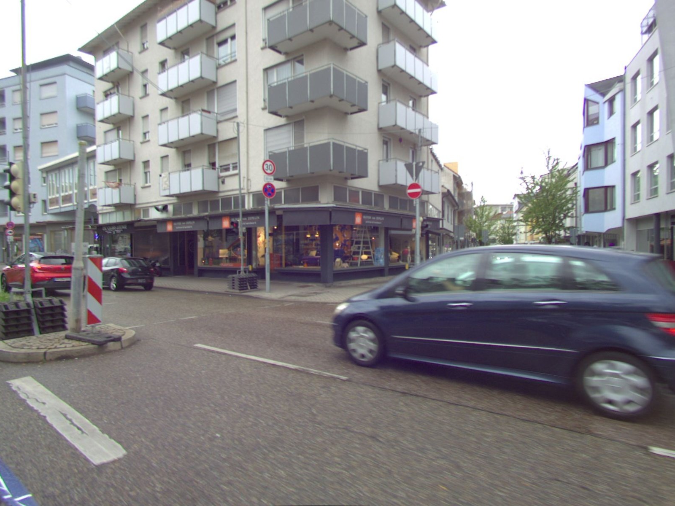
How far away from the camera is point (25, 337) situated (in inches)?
266

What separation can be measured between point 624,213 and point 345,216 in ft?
73.3

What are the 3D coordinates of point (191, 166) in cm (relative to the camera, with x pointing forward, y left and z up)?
(2327, 818, 470)

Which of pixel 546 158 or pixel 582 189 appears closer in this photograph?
pixel 582 189

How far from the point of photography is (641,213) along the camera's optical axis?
85.3 ft

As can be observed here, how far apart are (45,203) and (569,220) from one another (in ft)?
176

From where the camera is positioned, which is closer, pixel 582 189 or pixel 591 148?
pixel 591 148

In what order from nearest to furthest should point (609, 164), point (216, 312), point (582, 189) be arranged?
1. point (216, 312)
2. point (609, 164)
3. point (582, 189)

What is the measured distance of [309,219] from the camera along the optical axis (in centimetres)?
1640

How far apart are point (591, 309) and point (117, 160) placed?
95.1 ft

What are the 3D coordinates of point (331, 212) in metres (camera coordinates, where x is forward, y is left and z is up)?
(16.56, 0.24, 1.54)

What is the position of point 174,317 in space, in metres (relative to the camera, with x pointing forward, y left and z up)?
(9.83, 3.86, -1.48)

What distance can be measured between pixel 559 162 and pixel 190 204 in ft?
113

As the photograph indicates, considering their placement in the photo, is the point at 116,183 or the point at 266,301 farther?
the point at 116,183

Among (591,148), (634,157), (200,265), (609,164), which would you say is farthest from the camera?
(591,148)

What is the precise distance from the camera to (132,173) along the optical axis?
27288 mm

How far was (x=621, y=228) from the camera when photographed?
30.5m

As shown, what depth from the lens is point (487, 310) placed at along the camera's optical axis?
4508 mm

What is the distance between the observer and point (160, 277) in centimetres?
1731

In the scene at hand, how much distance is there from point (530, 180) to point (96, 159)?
130 feet

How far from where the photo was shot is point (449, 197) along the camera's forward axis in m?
36.1

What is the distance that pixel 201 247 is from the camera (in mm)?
23471

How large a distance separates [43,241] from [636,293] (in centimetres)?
4857
